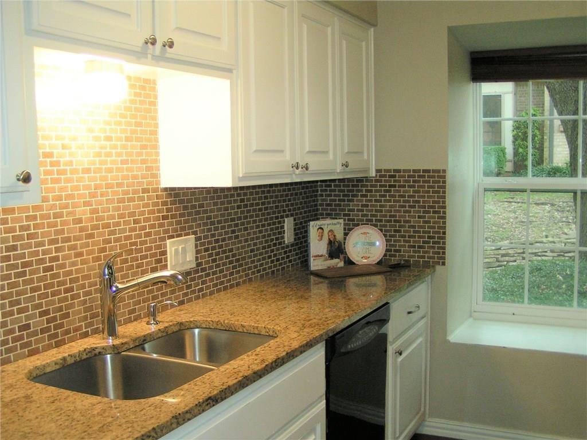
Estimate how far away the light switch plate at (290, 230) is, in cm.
315.6
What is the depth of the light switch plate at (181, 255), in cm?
237.6
